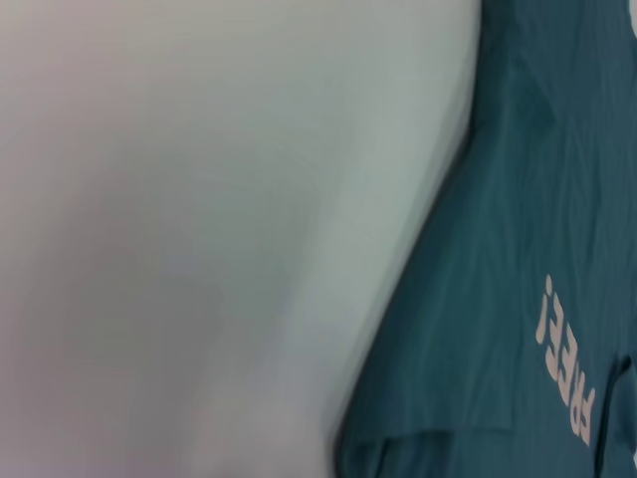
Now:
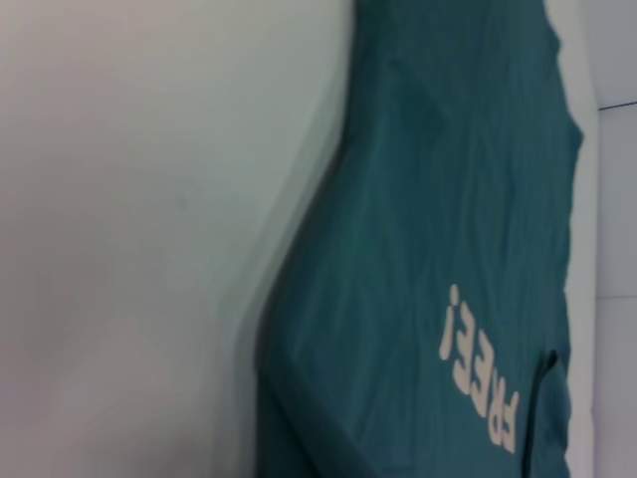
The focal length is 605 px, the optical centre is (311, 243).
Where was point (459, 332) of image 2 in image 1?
[551, 320]
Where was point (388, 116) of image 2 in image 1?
[509, 108]
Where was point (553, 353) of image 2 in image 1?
[627, 357]
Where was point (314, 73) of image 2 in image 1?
[454, 64]
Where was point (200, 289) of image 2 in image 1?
[372, 239]
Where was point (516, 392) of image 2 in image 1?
[593, 389]
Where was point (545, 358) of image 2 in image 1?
[619, 363]
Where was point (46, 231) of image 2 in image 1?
[286, 173]
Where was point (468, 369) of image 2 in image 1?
[557, 358]
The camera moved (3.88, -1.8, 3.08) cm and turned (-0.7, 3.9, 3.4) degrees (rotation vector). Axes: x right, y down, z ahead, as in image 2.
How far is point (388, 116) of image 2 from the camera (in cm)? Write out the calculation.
Match in image 1: (509, 108)
Lens distortion: small
Without the rotation = (509, 108) rotated by (0.7, -3.9, -3.4) degrees = (456, 93)
Disparity in x = 456 - 388 = 68 px
Pixels from centre = 456 - 311 = 145 px
Depth = (focal length * move right - pixels from centre * move ahead) / disparity = (605 * 3.88 - 145 * 3.08) / 68 = (2347.4 - 446.6) / 68 = 1900.8 / 68 = 28.0 cm
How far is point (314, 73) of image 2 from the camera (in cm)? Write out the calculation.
Match in image 1: (454, 64)
Lens distortion: small
Without the rotation = (454, 64) rotated by (0.7, -3.9, -3.4) degrees = (401, 51)
Disparity in x = 401 - 314 = 87 px
Pixels from centre = 401 - 311 = 90 px
Depth = (focal length * move right - pixels from centre * move ahead) / disparity = (605 * 3.88 - 90 * 3.08) / 87 = (2347.4 - 277.2) / 87 = 2070.2 / 87 = 23.8 cm
